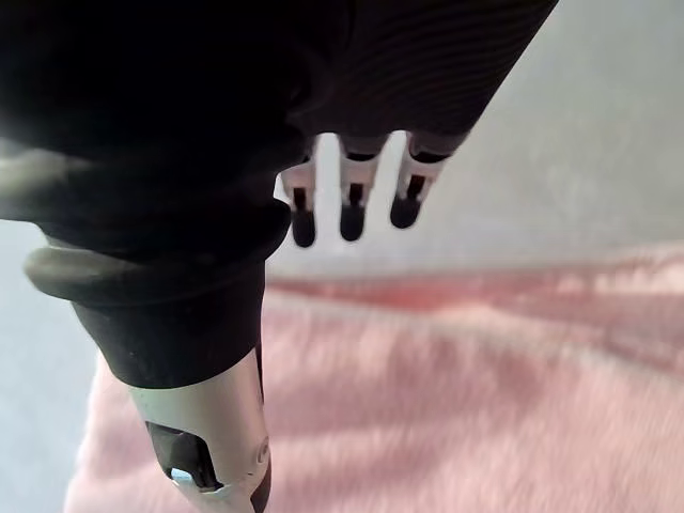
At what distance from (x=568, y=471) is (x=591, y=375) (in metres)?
0.06

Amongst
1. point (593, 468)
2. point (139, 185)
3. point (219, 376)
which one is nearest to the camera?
point (139, 185)

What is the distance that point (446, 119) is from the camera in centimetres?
8.2

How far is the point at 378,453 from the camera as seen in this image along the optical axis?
20.7cm

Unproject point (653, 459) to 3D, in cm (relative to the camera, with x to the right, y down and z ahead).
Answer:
(18.2, 10.7, 17.9)

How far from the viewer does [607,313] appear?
19.0 cm

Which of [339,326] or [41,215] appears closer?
[41,215]

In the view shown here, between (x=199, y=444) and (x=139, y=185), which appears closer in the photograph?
(x=139, y=185)

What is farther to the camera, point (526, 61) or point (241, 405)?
point (526, 61)

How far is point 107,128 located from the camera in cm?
4.2

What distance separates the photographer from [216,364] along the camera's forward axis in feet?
0.23

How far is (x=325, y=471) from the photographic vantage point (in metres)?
0.21

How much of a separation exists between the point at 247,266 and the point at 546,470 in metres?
0.22

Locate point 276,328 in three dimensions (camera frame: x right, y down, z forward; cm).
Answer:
(-4.0, 4.0, 22.4)

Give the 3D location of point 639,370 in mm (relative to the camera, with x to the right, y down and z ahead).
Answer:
(176, 57, 184)

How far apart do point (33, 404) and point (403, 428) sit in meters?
0.29

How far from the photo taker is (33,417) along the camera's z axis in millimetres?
259

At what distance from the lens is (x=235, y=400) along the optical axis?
7.8cm

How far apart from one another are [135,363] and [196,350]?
0.01 metres

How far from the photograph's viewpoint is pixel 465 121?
0.275ft

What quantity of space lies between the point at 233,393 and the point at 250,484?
0.04 meters

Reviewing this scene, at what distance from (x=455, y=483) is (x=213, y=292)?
21.0 cm

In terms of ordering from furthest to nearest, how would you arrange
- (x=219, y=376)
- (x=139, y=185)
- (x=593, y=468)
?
(x=593, y=468), (x=219, y=376), (x=139, y=185)
